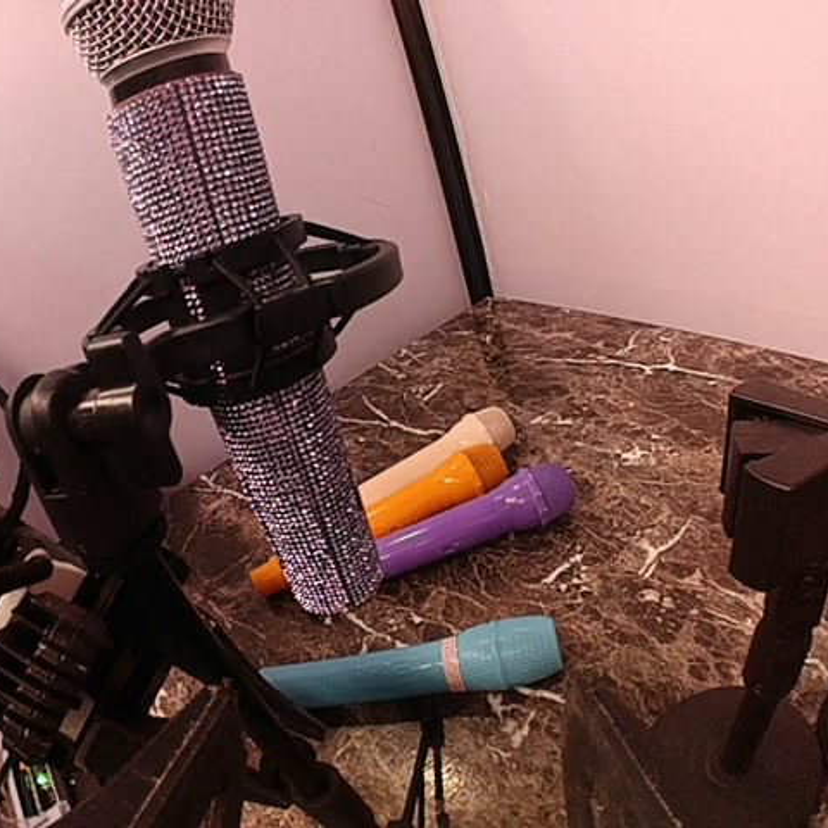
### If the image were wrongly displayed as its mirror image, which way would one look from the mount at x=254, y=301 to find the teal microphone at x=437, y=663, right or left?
left

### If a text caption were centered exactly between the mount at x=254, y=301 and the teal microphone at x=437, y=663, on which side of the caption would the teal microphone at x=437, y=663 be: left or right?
right

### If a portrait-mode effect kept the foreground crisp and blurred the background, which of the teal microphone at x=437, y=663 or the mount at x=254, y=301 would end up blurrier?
the teal microphone

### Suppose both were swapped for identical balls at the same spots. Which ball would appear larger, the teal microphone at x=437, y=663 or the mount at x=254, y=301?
the mount

